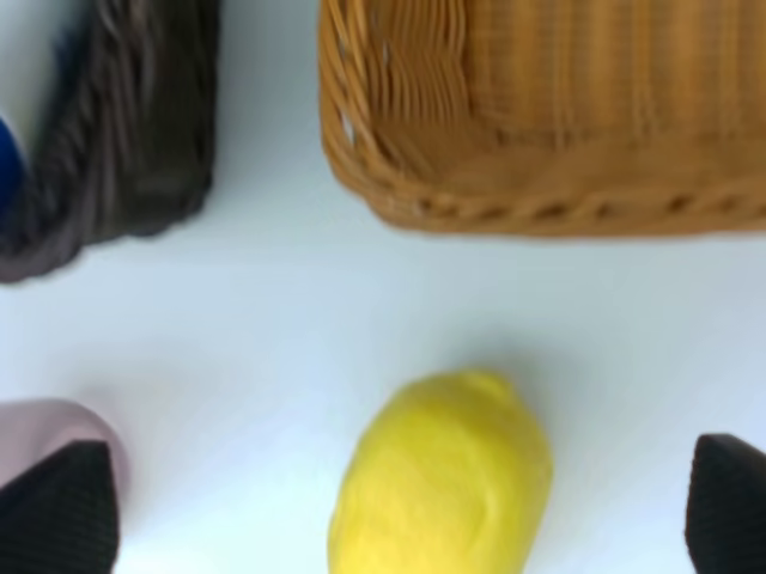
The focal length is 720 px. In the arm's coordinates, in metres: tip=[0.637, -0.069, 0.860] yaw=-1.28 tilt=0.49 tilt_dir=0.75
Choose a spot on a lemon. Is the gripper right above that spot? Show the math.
Lemon: at (443, 478)
Spot straight below the gripper: (463, 416)
Gap right in the image ≈ -0.006 m
Gap up in the image ≈ -0.015 m
Image right, in the arm's axes = (cos(yaw), sin(yaw)) = (cos(-1.28), sin(-1.28)) = (0.287, -0.958)
Image up, in the arm's axes = (-sin(yaw), cos(yaw)) = (0.958, 0.287)
Move = gap right × image right + gap up × image up = -0.006 × (0.287, -0.958) + (-0.015) × (0.958, 0.287) = (-0.016, 0.001) m
Target = tip + move = (0.637, -0.069) + (-0.016, 0.001) = (0.621, -0.068) m
Distance to move = √((-0.016)² + 0.001²) = 0.016 m
Lined up (within 0.02 m)? 0.016 < 0.02, so yes
